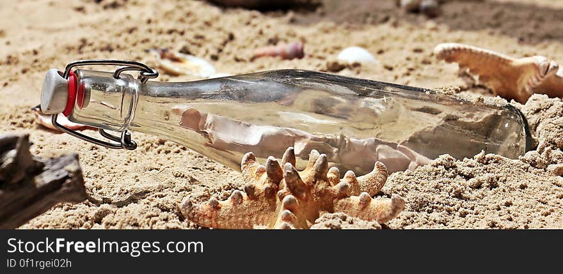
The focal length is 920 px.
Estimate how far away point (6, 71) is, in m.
0.688
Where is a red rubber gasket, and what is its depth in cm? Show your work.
Position in the image: (71, 94)
Endpoints: (67, 115), (73, 71)
Size in the image = √((73 − 67)² + (115 − 71)²) = 44 px
Physical size ≈ 2.2 cm
Distance = focal length × physical size / size in the image = 920 × 2.2 / 44 = 46.0 cm
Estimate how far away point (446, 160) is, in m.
0.504
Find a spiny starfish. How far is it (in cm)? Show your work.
Position in the image: (295, 195)
Endpoints: (180, 207), (401, 197)
Size in the image = √((401 − 180)² + (207 − 197)²) = 221 px
Physical size ≈ 10.7 cm
Distance = focal length × physical size / size in the image = 920 × 10.7 / 221 = 44.5 cm
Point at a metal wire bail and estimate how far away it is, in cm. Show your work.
Position in the image: (116, 73)
Endpoints: (93, 142), (123, 60)
Size in the image = √((123 − 93)² + (142 − 60)²) = 87 px
Physical size ≈ 4.6 cm
Distance = focal length × physical size / size in the image = 920 × 4.6 / 87 = 48.6 cm
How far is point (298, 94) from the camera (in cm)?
51.2
